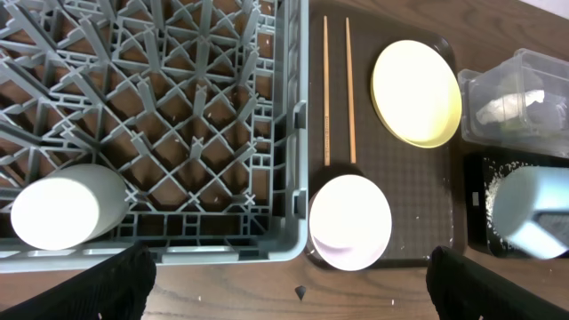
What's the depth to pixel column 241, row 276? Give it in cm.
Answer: About 36.0 cm.
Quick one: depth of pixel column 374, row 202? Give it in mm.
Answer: The camera is 393 mm from pixel column 374, row 202.
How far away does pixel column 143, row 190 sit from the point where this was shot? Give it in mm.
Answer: Approximately 328 mm.
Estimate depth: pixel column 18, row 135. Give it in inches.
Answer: Estimated at 10.3 in.
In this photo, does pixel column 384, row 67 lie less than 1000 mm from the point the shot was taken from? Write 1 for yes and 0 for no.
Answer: 1
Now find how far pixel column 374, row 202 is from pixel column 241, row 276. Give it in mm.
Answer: That's roughly 200 mm.
